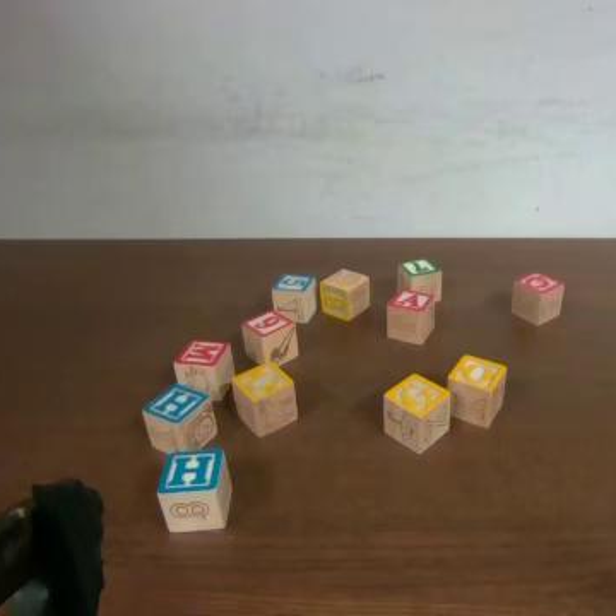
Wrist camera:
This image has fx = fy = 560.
Moving the cube at (194, 486) over to the yellow block at (479, 373) requires a horizontal shift in the frame to the right.
The way the yellow block at (479, 373) must go, vertically in the frame, to land at the cube at (194, 486) is down.
